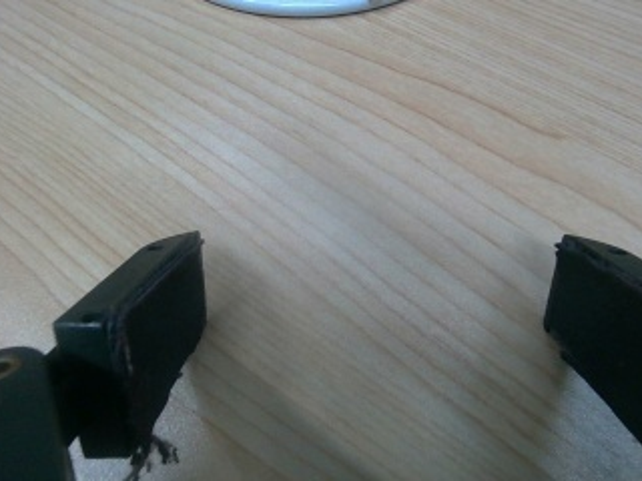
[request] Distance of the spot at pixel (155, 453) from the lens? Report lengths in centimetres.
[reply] Roughly 9.0 centimetres from the viewpoint.
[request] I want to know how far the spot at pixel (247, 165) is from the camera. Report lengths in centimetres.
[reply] Around 12.4 centimetres.
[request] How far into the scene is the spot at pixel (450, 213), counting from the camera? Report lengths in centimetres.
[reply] Around 11.6 centimetres.
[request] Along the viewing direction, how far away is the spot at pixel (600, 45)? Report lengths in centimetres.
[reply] 14.4 centimetres.
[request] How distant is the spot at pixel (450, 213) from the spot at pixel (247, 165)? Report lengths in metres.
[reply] roughly 0.058 metres
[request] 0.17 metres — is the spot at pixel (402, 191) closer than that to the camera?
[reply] yes
